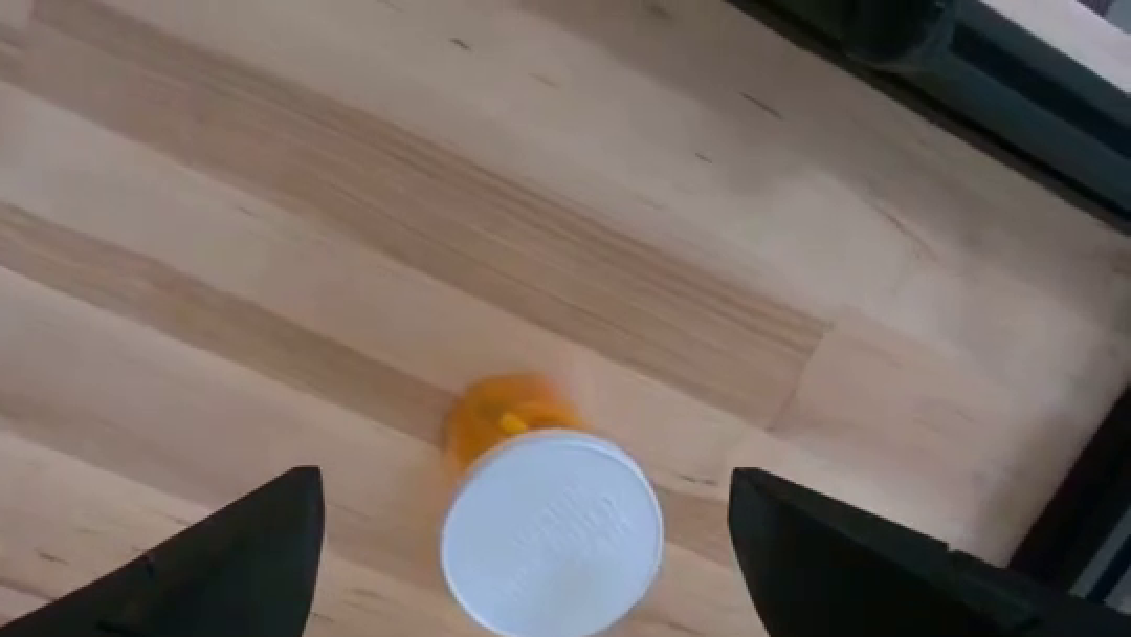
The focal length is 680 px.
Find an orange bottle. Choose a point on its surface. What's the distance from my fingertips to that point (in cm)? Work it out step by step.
Where the fingertips would meet: pixel (541, 493), depth ≈ 10.9 cm
Orange bottle: pixel (547, 529), depth ≈ 13.6 cm
Ahead = object depth − fingertip depth = 13.6 − 10.9 = 2.7 cm
Right of the fingertips ≈ 0.4 cm
Down from the fingertips ≈ 1.2 cm
Distance = √(ahead² + right² + down²) = √(2.7² + 0.4² + 1.2²) = 3.0 cm
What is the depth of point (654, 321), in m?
0.20
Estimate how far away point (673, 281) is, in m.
0.19
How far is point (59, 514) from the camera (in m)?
0.20
